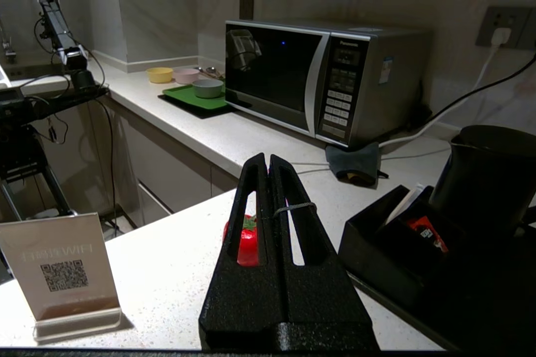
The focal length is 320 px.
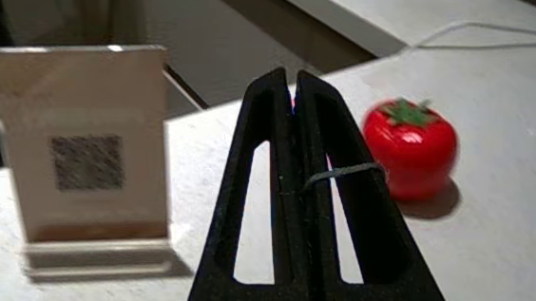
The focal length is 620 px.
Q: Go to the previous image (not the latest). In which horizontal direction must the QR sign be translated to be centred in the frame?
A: Right
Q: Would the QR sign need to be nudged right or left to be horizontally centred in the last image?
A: Right
